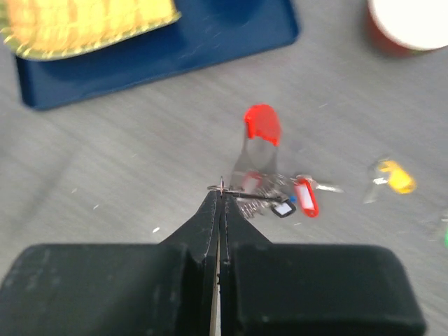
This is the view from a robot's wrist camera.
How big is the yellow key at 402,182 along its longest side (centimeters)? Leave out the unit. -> 5.2
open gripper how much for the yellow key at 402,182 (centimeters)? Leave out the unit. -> 2.7
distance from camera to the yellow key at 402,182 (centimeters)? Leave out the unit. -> 33.3
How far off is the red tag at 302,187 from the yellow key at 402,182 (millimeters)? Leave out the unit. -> 124
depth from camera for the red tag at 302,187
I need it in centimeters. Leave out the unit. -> 32.8
